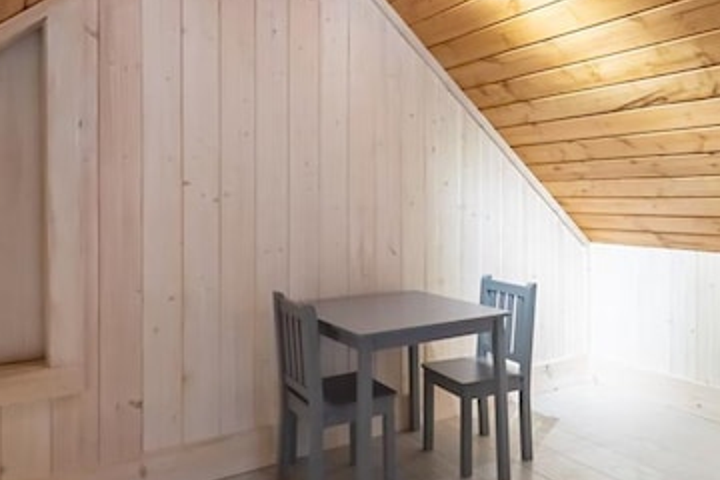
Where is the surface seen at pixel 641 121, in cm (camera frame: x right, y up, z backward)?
(118, 50, -262)

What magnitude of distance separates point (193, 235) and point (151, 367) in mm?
524

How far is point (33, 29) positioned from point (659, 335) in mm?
3326

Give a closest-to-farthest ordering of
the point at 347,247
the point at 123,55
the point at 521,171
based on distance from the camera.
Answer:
the point at 123,55 → the point at 347,247 → the point at 521,171

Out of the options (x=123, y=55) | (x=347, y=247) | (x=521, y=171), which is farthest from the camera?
(x=521, y=171)

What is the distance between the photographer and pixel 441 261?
10.7ft

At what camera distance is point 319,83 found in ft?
9.38

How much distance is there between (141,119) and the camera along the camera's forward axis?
2.49 meters

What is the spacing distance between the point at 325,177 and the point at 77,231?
1.02 meters

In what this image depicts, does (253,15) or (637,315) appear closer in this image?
(253,15)

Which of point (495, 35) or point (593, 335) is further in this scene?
point (593, 335)

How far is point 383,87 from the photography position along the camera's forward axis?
3.04 meters

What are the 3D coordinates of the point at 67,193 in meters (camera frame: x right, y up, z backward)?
(-1.01, 0.17, -2.35)

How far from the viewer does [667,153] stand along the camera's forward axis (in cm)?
271

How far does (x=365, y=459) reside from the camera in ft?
7.33

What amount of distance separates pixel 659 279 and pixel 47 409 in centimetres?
304

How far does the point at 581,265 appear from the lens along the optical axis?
3.90 metres

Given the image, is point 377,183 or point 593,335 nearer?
point 377,183

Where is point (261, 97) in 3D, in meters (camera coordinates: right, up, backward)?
(-0.40, 0.60, -2.72)

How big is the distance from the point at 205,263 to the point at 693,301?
2530 mm

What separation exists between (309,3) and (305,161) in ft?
2.25

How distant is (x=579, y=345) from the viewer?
3888mm

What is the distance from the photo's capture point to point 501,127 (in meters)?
3.33
